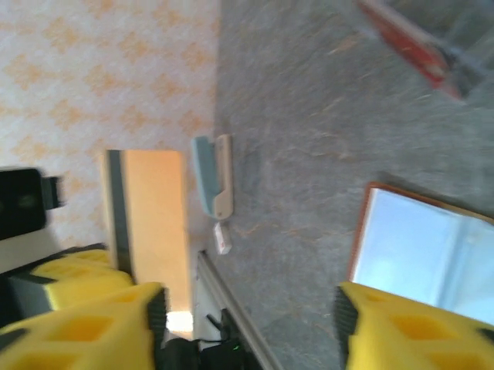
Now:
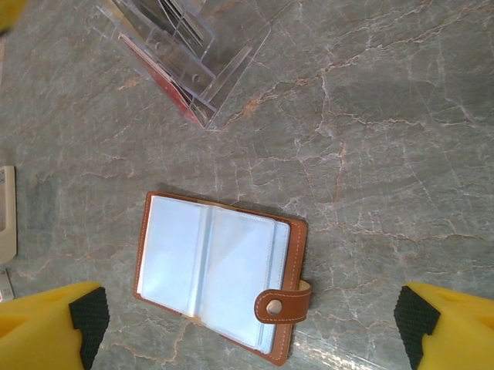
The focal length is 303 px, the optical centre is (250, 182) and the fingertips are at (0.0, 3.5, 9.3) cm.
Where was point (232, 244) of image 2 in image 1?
out of view
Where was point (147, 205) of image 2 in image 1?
[367, 198]
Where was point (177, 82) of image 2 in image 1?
[439, 42]
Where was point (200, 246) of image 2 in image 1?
[443, 265]
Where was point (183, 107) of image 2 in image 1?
[434, 73]
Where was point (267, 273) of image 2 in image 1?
out of view
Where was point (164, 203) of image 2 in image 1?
[392, 200]
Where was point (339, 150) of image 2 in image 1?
out of view
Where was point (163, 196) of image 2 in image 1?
[391, 191]
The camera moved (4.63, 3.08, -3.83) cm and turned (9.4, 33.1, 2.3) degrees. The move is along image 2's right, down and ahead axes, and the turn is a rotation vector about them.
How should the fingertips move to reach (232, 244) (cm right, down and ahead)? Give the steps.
Match in image 1: out of view, so can't triangulate
Depth by eye ≈ 23.5 cm
Right of the camera = (x − centre x) × depth / focal length = (232 − 250) × 23.5 / 303 = -1.4 cm
Down from the camera = (y − centre y) × depth / focal length = (244 − 182) × 23.5 / 303 = 4.8 cm
Offset = (right, down, depth) − fingertips = (-1.4, 4.8, 23.5) − (0.0, 3.5, 9.3) = (-1.4, 1.3, 14.2) cm
Is that point where the fingertips would close? no
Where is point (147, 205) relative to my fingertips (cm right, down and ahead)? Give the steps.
Match in image 1: (367, 198)
Lens distortion: small
With the camera's turn undone = (367, 198) rotated by (-9.4, -33.1, -2.3) degrees = (187, 247)
Parallax in y = 247 − 205 = 42 px
Pixels from centre = 247 − 182 = 65 px
Depth = (focal length × move down − pixels from centre × move ahead) / parallax = (303 × 3.08 − 65 × (-3.83)) / 42 = (933.24 − (-248.95)) / 42 = 1182.19 / 42 = 28.1 cm
Right of the camera = (x − centre x) × depth / focal length = (147 − 250) × 28.1 / 303 = -9.6 cm
Down from the camera = (y − centre y) × depth / focal length = (205 − 182) × 28.1 / 303 = 2.1 cm
Offset = (right, down, depth) − fingertips = (-9.6, 2.1, 28.1) − (0.0, 3.5, 9.3) = (-9.6, -1.4, 18.8) cm
Is that point where the fingertips would close? no
